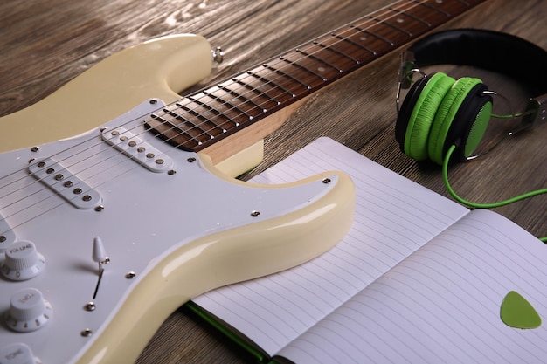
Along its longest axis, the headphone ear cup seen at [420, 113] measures 7.1 centimeters.
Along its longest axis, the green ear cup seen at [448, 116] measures 7.2 centimeters.
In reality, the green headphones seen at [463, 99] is 16.0 centimeters wide.
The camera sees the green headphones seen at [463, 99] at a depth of 85.9 centimeters.
